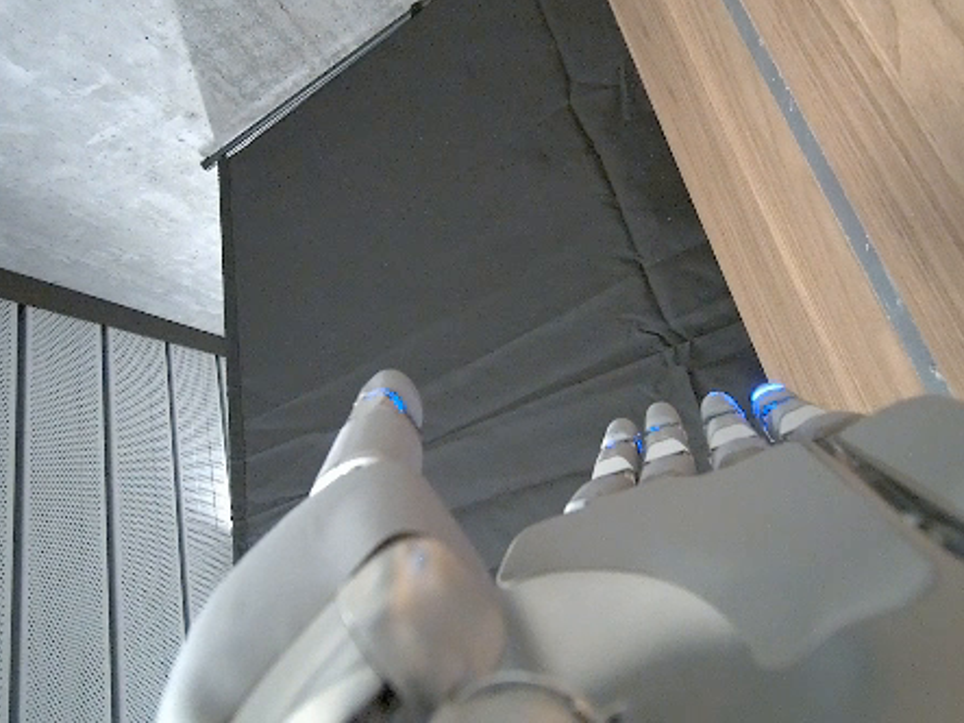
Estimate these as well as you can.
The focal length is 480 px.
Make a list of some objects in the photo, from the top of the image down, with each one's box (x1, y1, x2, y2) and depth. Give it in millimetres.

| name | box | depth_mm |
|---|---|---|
| white perforated panel | [17, 309, 111, 721] | 1172 |
| white perforated panel | [109, 329, 185, 721] | 1369 |
| white perforated panel | [172, 346, 233, 621] | 1642 |

